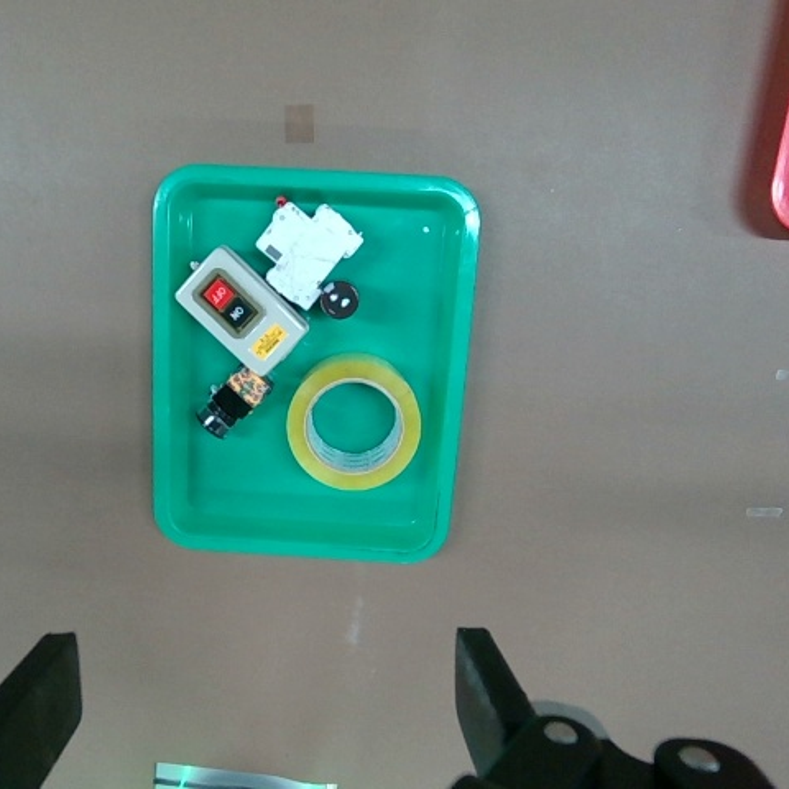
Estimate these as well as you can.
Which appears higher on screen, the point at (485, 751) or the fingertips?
the fingertips
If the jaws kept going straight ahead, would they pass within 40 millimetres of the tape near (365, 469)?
no
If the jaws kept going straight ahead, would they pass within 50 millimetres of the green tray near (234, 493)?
no
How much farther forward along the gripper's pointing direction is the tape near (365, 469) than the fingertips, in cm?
37.6 centimetres
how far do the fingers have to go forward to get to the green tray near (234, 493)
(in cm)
42.8 centimetres
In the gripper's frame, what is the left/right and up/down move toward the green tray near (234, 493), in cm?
left by 6.2 centimetres, then down by 6.2 centimetres
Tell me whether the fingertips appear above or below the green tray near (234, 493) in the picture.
below
